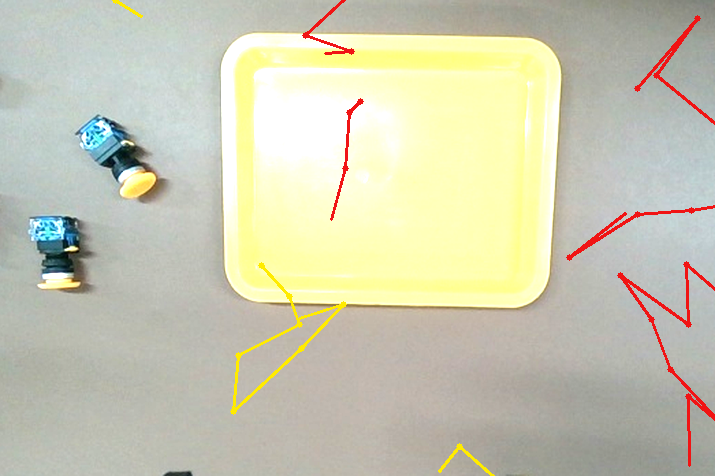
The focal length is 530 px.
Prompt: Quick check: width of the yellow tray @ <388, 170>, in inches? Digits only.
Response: 13.3

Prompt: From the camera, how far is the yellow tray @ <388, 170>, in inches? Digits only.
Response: 22.0

